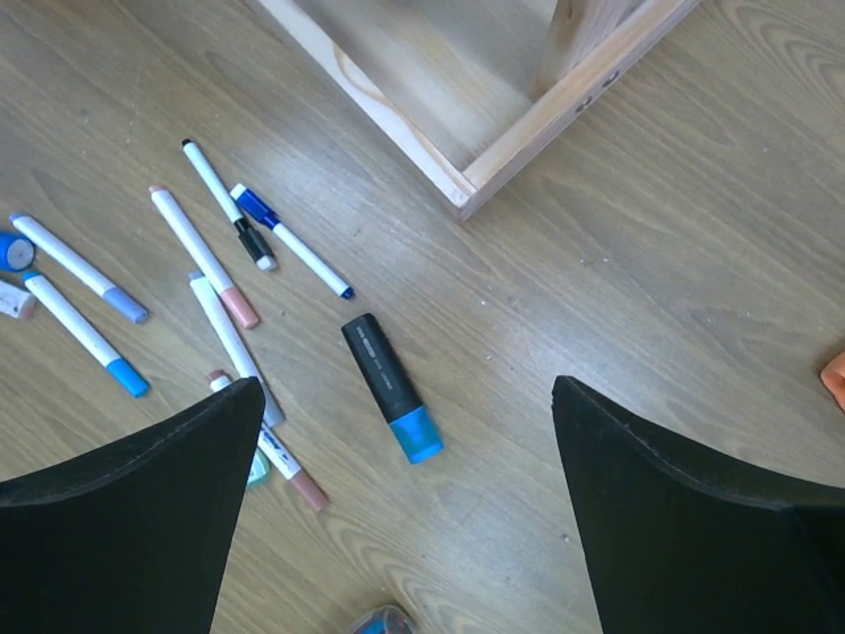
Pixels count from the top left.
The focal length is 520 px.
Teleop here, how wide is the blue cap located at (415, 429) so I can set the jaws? Roughly 2.6 cm
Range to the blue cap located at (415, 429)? Roughly 34.6 cm
